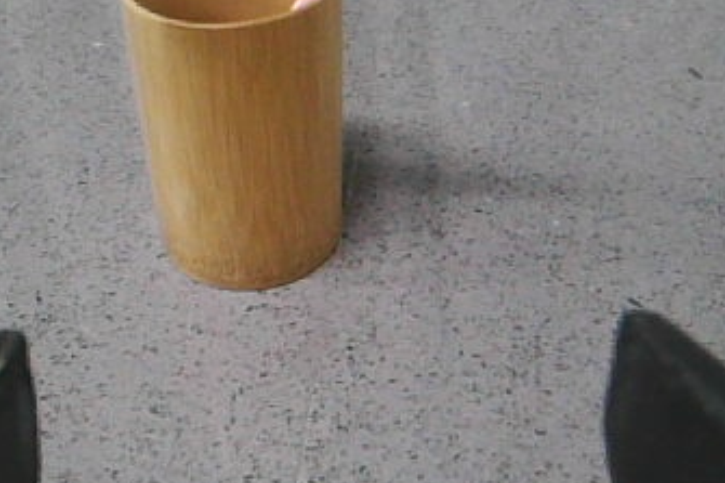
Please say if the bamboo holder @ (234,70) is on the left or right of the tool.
left
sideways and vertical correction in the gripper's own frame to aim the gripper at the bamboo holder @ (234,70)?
3.3 centimeters to the left; 4.5 centimeters down
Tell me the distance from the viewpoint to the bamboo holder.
approx. 36.6 centimeters
